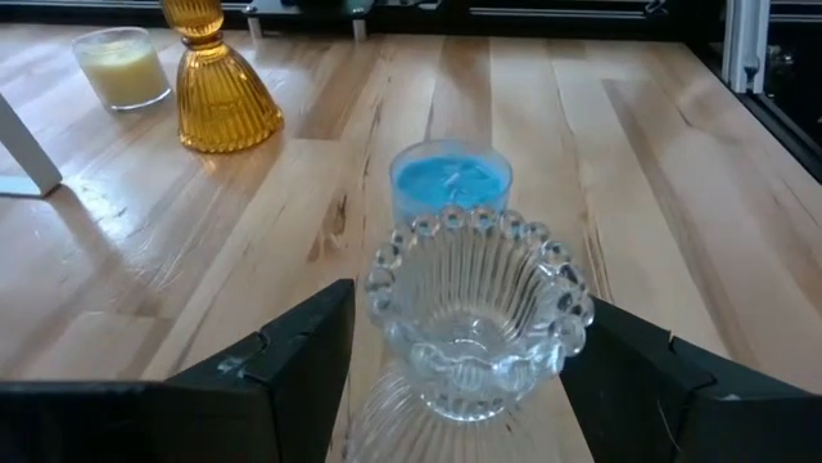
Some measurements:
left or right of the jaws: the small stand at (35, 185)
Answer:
Left, as far as I can tell.
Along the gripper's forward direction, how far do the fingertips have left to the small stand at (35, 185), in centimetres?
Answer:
About 14.2 centimetres, forward only.
